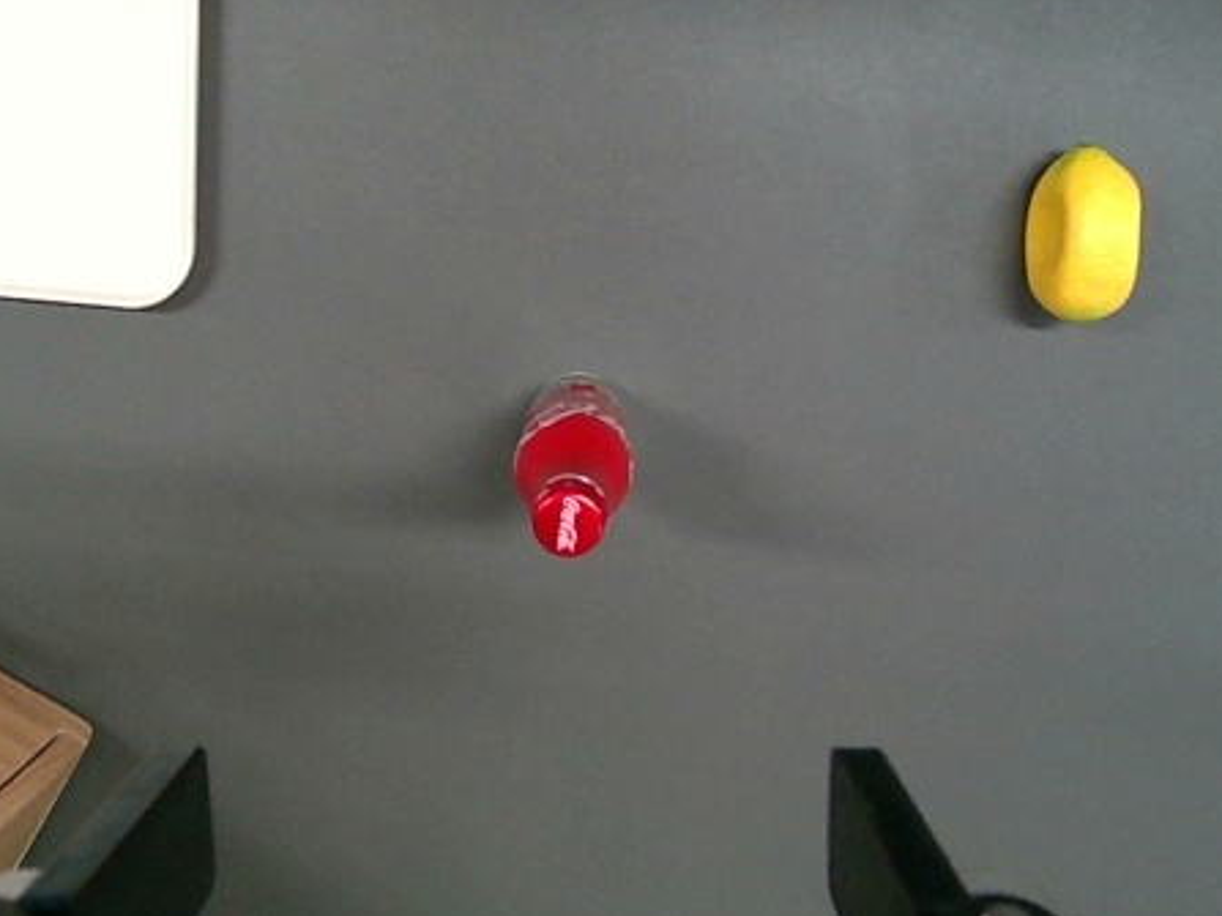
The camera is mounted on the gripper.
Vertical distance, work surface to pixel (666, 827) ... 0.0 cm
